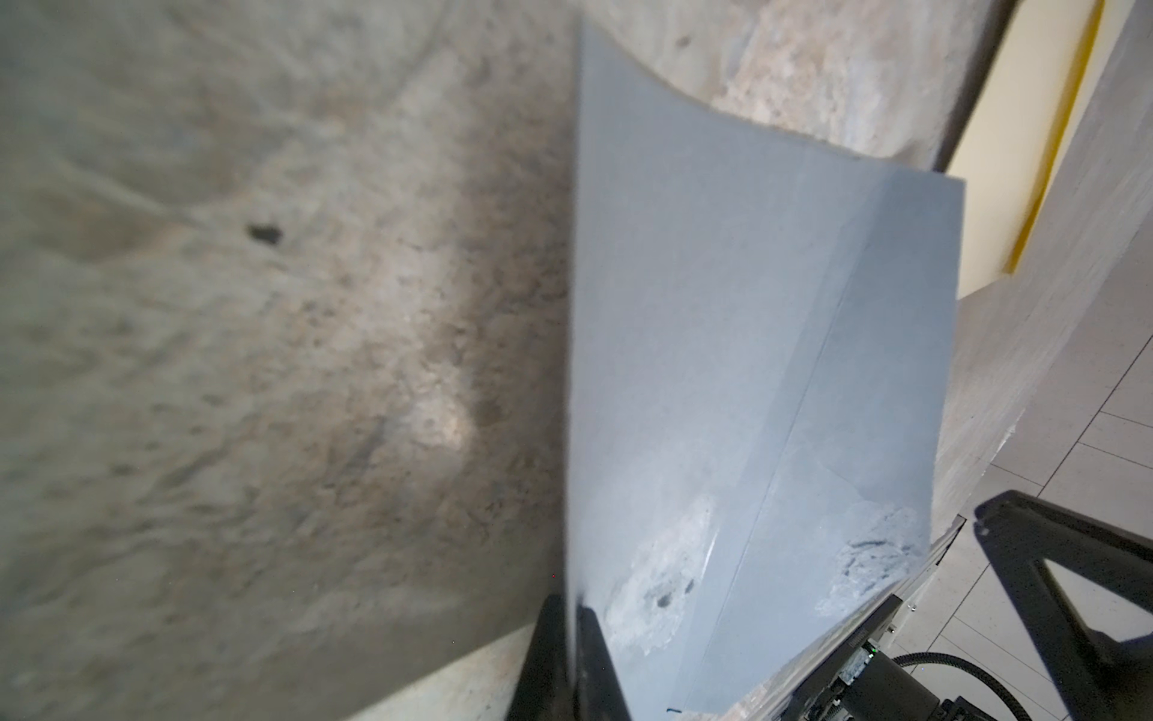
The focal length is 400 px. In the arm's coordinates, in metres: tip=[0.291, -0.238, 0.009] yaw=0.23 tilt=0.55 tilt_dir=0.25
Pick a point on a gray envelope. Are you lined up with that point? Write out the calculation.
Gray envelope: at (766, 253)
Spot straight below the gripper: (545, 605)
Error right in the image ≈ 0.050 m
Error up in the image ≈ 0.074 m
Image right, in the arm's axes = (cos(yaw), sin(yaw)) = (cos(0.23), sin(0.23)) = (0.974, 0.228)
Image up, in the arm's axes = (-sin(yaw), cos(yaw)) = (-0.228, 0.974)
Move = error right * image right + error up * image up = 0.050 * (0.974, 0.228) + 0.074 * (-0.228, 0.974) = (0.032, 0.083) m
New position = tip + move = (0.291, -0.238) + (0.032, 0.083) = (0.323, -0.155) m
Length of the move = sqrt(0.032^2 + 0.083^2) = 0.089 m
Lined up (within 0.02 m)? 0.089 >= 0.02, so no
